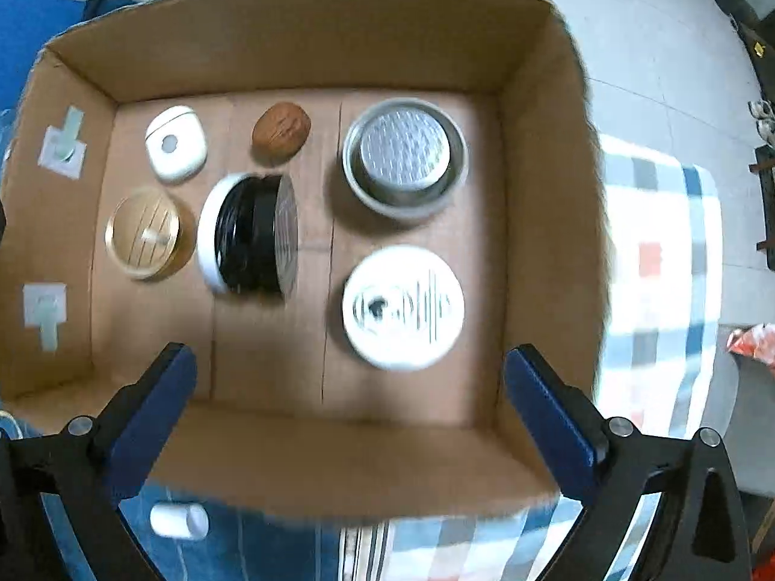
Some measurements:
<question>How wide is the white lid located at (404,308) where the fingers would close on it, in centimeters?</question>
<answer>6.9 cm</answer>
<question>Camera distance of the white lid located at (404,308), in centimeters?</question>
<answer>20.3 cm</answer>
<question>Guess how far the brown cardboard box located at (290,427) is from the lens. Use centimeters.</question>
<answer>22.0 cm</answer>
